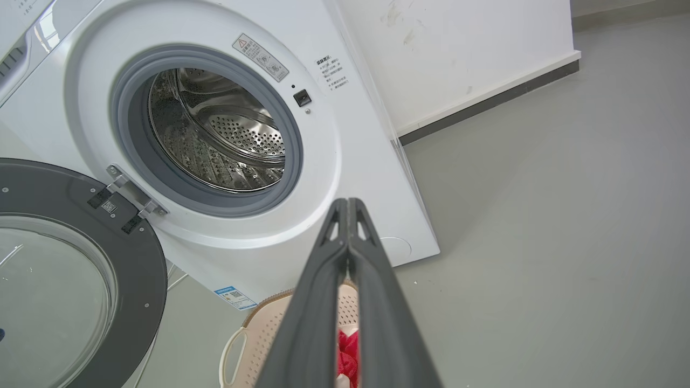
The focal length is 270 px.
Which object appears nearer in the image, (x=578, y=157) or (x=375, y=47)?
(x=578, y=157)

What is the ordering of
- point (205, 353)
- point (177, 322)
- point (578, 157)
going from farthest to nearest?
1. point (177, 322)
2. point (205, 353)
3. point (578, 157)

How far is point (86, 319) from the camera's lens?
17.85 inches

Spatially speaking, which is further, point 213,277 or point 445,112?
point 445,112

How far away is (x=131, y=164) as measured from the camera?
521 mm

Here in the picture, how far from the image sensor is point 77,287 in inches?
17.59

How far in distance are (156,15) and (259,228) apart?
0.42m

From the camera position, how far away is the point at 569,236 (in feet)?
1.79

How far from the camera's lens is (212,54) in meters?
0.39

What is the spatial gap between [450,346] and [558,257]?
0.930 ft

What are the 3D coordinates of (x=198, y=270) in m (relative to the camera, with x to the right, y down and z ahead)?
(-0.371, 0.203, 0.687)

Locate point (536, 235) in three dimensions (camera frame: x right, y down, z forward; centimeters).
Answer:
(43.4, 9.7, 58.5)

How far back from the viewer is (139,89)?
43.6 cm

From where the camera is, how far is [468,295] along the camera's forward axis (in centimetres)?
56.4

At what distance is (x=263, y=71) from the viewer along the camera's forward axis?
40.6cm

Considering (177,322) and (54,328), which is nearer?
(54,328)

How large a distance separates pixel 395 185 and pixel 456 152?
1.714 ft

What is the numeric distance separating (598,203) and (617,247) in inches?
4.60

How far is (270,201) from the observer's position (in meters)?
0.56

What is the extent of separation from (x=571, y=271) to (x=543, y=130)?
487 millimetres

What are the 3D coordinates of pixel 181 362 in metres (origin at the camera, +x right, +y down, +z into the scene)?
(-0.505, 0.538, 0.821)

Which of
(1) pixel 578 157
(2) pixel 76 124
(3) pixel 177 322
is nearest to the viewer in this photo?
(2) pixel 76 124

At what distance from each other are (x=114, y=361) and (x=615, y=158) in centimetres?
116.6
